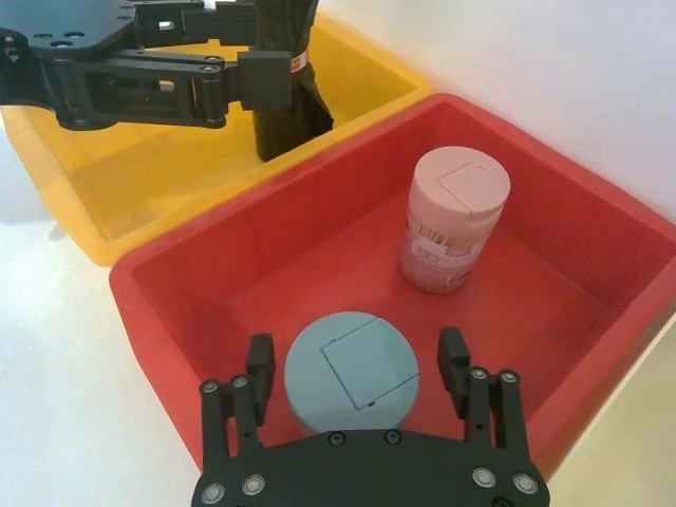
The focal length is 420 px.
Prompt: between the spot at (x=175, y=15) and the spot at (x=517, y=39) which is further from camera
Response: spot at (x=517, y=39)

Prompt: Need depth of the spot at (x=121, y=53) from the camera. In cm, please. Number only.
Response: 13.1

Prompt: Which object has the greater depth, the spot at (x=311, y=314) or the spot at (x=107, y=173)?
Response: spot at (x=107, y=173)

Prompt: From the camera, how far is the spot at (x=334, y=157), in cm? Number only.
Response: 24.0

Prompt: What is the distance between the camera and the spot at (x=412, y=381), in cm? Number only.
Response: 14.8

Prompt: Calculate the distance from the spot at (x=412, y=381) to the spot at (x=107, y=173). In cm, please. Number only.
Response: 29.0

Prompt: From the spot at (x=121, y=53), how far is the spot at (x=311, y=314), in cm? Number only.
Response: 16.8

